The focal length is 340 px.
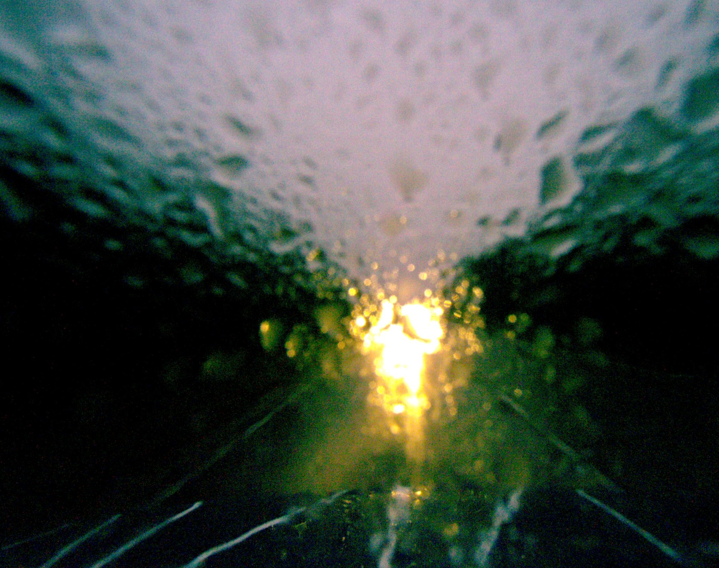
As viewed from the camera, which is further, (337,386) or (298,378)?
(298,378)

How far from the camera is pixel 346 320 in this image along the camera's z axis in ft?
133

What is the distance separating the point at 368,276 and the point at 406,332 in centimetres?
2099

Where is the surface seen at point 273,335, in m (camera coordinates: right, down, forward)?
(-4.94, 3.04, 20.63)

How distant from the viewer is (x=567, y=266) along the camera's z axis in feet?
79.6

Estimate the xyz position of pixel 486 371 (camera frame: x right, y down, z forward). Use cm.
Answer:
(346, 238, 886)

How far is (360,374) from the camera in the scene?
9.36 metres

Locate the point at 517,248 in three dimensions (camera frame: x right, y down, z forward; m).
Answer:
(16.36, -3.67, 34.37)

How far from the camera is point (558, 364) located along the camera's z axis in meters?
9.27

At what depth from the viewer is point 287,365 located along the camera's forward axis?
1145 centimetres

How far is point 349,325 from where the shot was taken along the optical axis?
41.0 metres

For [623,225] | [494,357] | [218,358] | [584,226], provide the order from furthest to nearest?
[584,226]
[623,225]
[218,358]
[494,357]

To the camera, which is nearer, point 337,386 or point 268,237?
point 337,386

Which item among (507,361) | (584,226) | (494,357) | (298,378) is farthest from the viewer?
(584,226)

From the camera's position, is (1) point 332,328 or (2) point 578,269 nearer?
(2) point 578,269

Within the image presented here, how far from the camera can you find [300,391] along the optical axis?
25.0 feet

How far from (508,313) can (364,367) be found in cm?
2541

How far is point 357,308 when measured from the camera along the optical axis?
51819mm

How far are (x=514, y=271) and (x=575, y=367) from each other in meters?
31.1

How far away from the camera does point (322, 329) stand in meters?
29.3

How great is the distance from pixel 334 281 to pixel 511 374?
37.2 m

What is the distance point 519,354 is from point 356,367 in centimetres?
598

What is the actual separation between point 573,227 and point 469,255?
4662 centimetres
